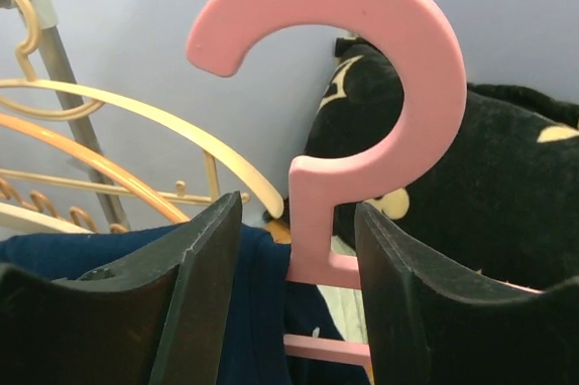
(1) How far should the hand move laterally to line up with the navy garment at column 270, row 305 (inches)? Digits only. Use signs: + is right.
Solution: -0.4
